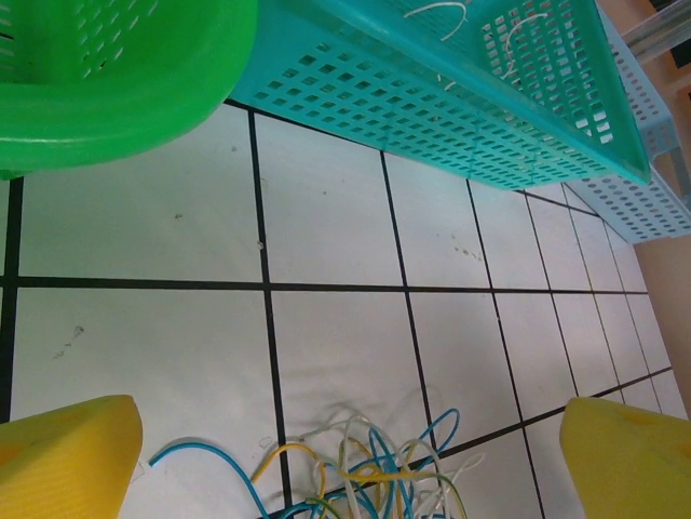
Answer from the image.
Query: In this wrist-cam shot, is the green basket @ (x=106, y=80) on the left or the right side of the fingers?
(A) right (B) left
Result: B
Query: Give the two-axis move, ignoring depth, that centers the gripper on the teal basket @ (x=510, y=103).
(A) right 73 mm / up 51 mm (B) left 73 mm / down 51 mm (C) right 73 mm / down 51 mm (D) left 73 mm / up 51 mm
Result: A
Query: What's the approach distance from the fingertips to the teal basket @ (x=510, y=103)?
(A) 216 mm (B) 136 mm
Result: B
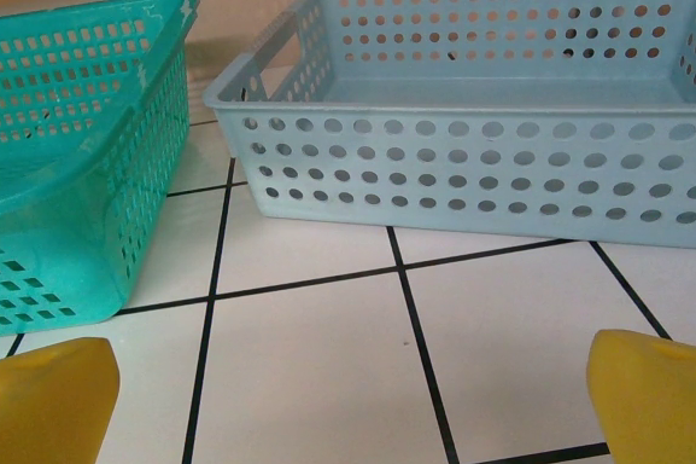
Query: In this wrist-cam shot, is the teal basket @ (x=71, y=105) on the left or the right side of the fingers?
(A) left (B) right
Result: A
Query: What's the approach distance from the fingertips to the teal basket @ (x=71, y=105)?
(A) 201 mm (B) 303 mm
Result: B
